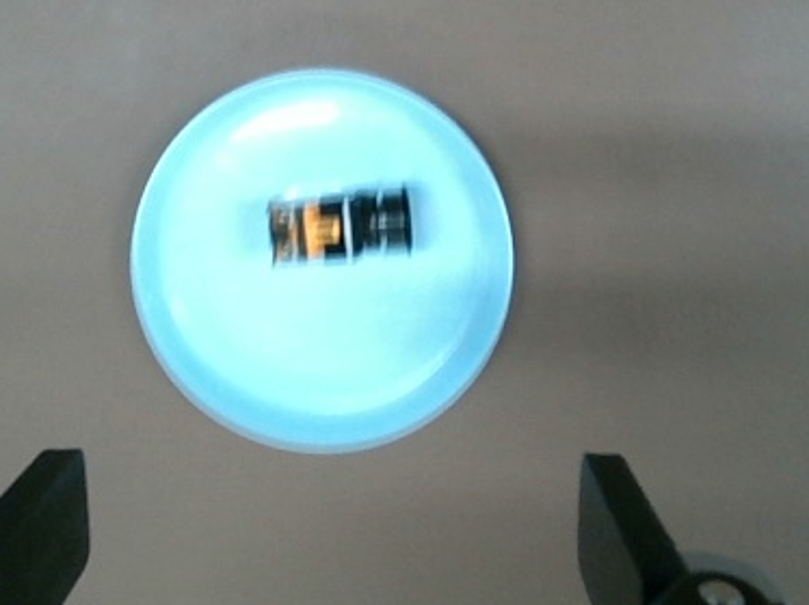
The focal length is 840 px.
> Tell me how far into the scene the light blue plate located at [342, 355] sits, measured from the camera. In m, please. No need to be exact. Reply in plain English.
0.42 metres or so.
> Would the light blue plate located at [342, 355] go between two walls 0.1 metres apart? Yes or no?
no
